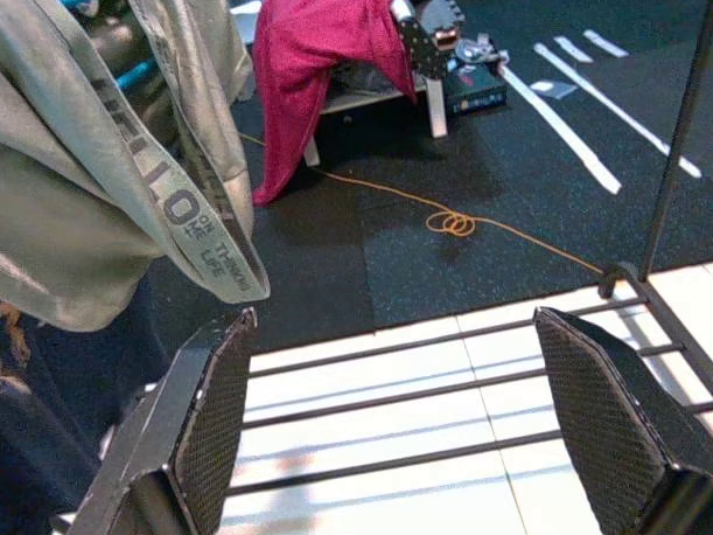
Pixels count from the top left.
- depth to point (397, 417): 0.85m
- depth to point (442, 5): 1.18m
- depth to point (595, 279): 0.96m
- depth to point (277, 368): 0.97m
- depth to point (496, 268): 1.04m
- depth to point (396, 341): 0.97m
